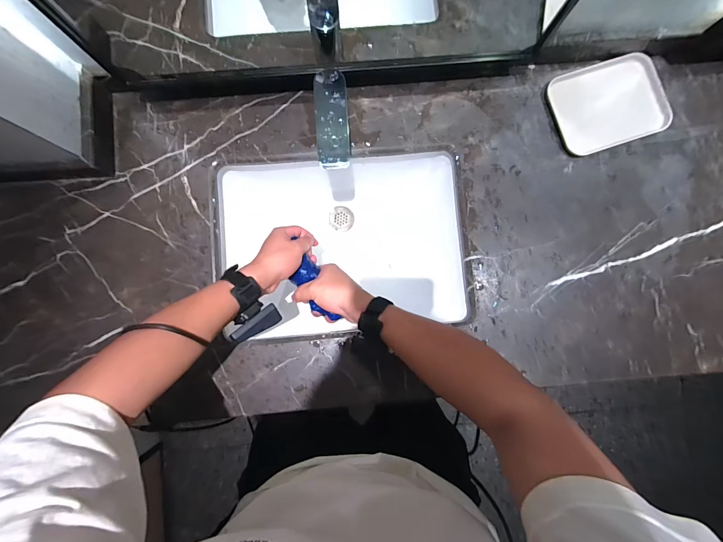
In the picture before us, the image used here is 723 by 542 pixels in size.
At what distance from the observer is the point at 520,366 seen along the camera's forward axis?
575mm

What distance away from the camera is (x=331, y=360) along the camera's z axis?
1.850 feet

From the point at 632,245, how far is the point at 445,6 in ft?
1.817

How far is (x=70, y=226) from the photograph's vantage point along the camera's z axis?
56.1cm

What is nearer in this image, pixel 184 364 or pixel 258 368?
pixel 184 364

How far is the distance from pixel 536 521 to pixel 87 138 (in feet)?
2.456

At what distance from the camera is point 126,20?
1.931 feet

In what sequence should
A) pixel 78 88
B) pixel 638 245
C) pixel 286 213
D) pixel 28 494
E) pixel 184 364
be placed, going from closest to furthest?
pixel 28 494 → pixel 184 364 → pixel 78 88 → pixel 638 245 → pixel 286 213

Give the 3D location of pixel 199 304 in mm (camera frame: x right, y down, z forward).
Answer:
(-189, 39, 386)

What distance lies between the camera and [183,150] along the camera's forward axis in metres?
0.579

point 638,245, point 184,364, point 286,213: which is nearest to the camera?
point 184,364

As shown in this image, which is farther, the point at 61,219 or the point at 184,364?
the point at 61,219

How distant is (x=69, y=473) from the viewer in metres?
0.246

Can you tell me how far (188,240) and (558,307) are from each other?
2.143 feet

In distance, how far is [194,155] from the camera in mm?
579

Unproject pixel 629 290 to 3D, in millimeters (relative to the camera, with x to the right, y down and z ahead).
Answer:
(476, 35, 586)

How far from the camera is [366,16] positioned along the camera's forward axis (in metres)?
0.750

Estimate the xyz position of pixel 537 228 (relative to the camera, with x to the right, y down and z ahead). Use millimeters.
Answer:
(313, -75, 587)

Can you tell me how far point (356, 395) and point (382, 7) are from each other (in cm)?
81.4

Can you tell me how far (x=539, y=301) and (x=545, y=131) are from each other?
31.0 cm

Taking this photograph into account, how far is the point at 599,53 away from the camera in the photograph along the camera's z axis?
59.2cm

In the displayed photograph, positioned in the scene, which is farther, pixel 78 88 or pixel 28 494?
pixel 78 88

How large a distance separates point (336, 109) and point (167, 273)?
386 millimetres
